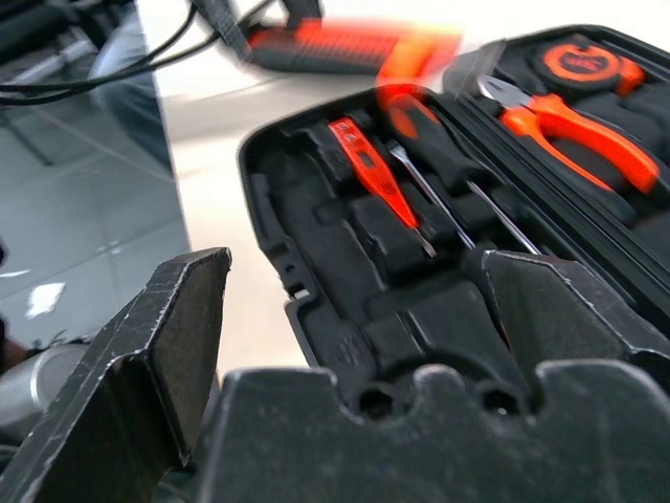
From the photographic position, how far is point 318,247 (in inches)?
9.29

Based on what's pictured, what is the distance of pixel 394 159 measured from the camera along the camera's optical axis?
25.8 centimetres

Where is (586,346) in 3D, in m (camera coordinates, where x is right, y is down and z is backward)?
(0.040, 0.015, -0.064)

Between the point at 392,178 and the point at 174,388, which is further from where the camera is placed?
the point at 392,178

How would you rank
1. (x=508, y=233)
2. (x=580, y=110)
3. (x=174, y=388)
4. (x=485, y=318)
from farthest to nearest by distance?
(x=580, y=110) > (x=508, y=233) > (x=485, y=318) > (x=174, y=388)

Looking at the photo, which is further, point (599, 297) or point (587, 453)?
point (599, 297)

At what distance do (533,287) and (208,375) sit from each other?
6.4 centimetres

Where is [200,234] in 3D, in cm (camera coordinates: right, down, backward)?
(-8.1, -1.0, -25.7)

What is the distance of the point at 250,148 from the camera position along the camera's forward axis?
26.3 cm

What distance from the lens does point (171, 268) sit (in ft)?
0.246

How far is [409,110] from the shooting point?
26.7 cm

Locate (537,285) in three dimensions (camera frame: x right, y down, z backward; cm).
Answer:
(3.9, 0.7, -7.8)

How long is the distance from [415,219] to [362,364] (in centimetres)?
8.6

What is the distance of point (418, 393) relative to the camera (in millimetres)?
50

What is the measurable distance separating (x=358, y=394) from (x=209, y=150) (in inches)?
11.44

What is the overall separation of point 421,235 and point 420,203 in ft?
0.072

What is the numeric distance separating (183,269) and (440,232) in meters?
0.160

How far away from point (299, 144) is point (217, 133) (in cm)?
8.3

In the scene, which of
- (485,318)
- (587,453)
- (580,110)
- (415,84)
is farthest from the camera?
(415,84)

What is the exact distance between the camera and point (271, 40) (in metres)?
0.357

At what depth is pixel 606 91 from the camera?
0.264 meters

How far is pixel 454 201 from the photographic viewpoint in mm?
224

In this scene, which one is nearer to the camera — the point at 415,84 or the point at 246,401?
the point at 246,401
